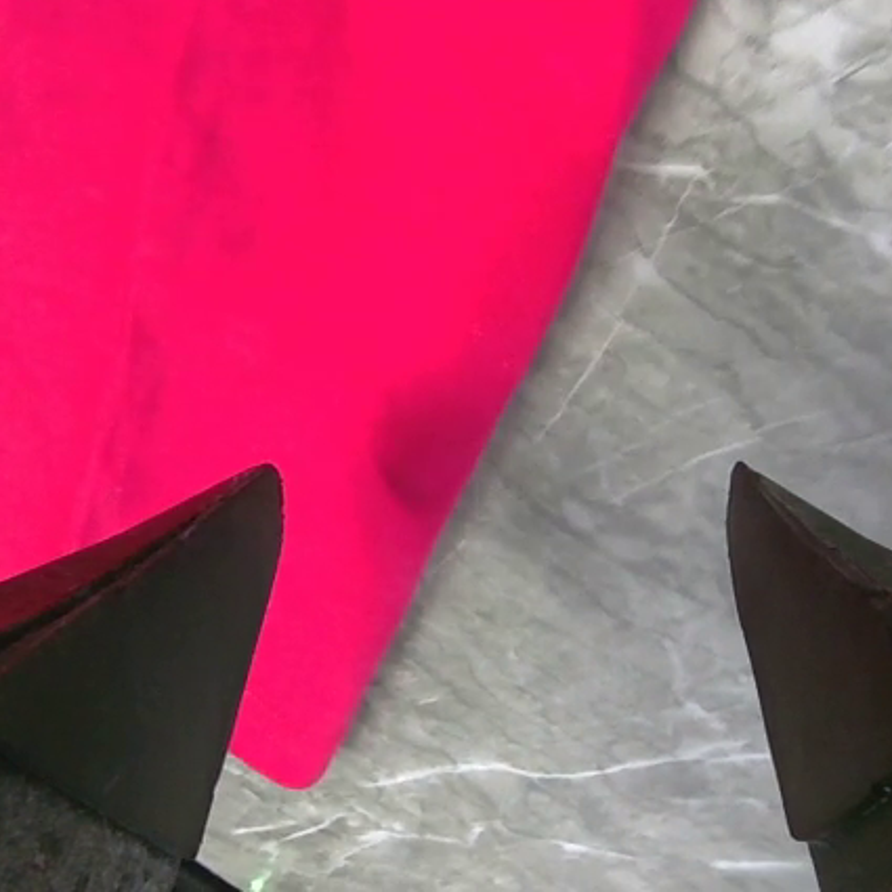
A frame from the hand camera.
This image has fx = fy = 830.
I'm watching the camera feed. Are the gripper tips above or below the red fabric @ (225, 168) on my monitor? In the picture, the gripper tips are below the red fabric @ (225, 168).
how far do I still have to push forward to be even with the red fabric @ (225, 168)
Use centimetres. 5.5 cm in the pointing direction.
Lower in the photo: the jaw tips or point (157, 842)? Point (157, 842) is lower in the photo.
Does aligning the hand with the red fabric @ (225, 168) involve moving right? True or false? false
